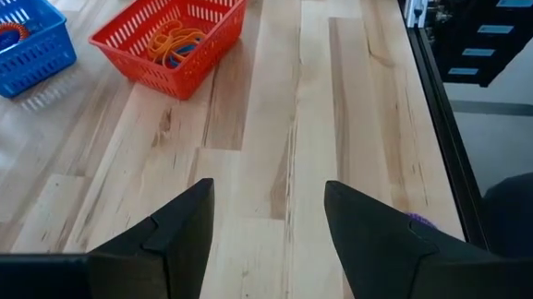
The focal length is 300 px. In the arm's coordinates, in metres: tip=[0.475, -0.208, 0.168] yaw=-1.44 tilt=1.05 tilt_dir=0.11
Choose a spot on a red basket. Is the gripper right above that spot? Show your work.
Red basket: at (201, 1)
Going straight down, the gripper lands at: (250, 297)
Gap right in the picture ~ -0.061 m
Gap up in the picture ~ 0.332 m
Picture right, in the arm's axes = (cos(yaw), sin(yaw)) = (cos(-1.44), sin(-1.44)) = (0.130, -0.991)
Picture up, in the arm's axes = (-sin(yaw), cos(yaw)) = (0.991, 0.130)
Move = gap right * picture right + gap up * picture up = -0.061 * (0.130, -0.991) + 0.332 * (0.991, 0.130) = (0.321, 0.104) m
Goal = tip + move = (0.475, -0.208) + (0.321, 0.104) = (0.796, -0.104) m
Length of the move = sqrt(0.321**2 + 0.104**2) = 0.337 m
Lined up (within 0.02 m)? 0.337 >= 0.02, so no
